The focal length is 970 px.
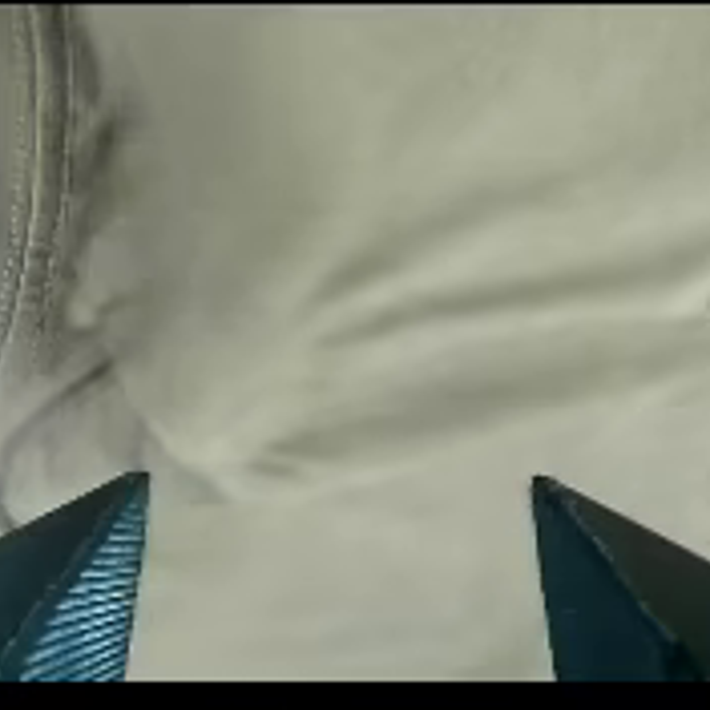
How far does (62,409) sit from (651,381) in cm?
15.9

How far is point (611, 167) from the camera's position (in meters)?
0.227

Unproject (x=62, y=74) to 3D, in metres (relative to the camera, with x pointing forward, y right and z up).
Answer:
(0.180, -0.054, 0.052)

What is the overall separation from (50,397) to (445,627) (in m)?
0.156

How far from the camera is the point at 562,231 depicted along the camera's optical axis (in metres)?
0.233

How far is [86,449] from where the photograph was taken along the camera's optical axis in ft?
0.758

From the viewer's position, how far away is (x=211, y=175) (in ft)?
0.654

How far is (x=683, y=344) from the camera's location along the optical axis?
0.267m

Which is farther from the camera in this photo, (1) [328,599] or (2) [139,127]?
(1) [328,599]

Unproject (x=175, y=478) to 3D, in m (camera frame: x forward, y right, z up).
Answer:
(0.244, -0.045, -0.031)

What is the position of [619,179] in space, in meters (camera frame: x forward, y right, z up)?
(0.229, 0.062, 0.042)

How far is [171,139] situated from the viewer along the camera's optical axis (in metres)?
0.193

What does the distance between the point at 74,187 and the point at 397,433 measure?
107 millimetres

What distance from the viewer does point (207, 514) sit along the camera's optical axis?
254 millimetres

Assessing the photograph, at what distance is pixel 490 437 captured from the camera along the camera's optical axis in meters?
0.267

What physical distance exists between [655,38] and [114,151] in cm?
11.8

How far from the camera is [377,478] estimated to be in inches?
10.39

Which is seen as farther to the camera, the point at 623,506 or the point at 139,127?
the point at 623,506

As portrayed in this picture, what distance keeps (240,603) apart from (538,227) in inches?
5.32

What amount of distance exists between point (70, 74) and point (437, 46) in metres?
0.073
